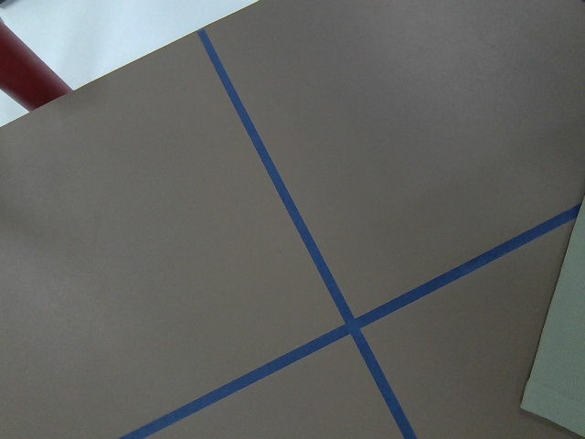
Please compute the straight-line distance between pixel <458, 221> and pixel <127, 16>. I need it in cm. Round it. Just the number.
62

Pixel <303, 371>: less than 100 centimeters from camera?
Yes

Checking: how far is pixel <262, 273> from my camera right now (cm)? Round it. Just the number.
43

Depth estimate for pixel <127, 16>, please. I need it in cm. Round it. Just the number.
70

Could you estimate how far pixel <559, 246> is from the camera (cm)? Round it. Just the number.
40

